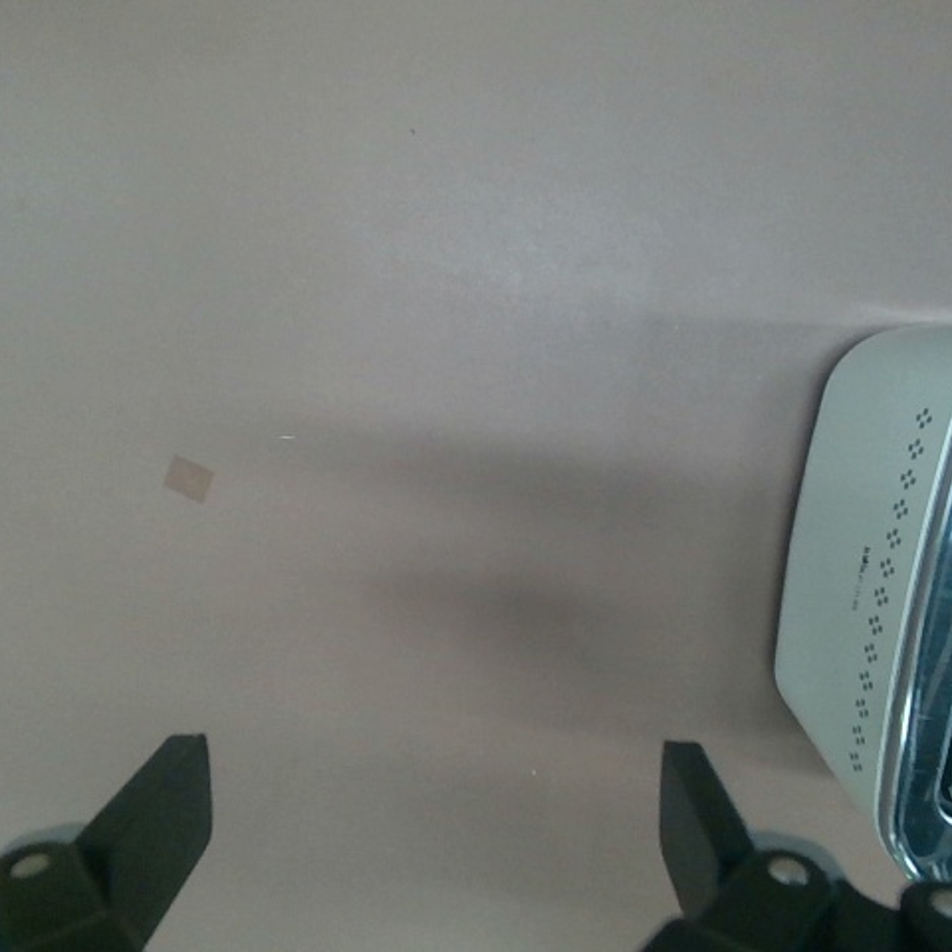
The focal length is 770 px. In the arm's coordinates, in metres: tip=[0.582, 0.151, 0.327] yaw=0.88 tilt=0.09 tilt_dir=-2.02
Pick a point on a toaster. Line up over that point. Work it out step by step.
Toaster: pixel (925, 594)
Where the gripper would land: (514, 502)
Gap right in the image ≈ 0.174 m
Gap up in the image ≈ -0.008 m
Image right, in the arm's axes = (cos(yaw), sin(yaw)) = (cos(0.88), sin(0.88)) = (0.637, 0.771)
Image up, in the arm's axes = (-sin(yaw), cos(yaw)) = (-0.771, 0.637)
Move = gap right × image right + gap up × image up = 0.174 × (0.637, 0.771) + (-0.008) × (-0.771, 0.637) = (0.117, 0.129) m
Target = tip + move = (0.582, 0.151) + (0.117, 0.129) = (0.699, 0.280) m
Length of the move = √(0.117² + 0.129²) = 0.174 m
Lined up already (within 0.02 m)? 0.174 ≥ 0.02, so no
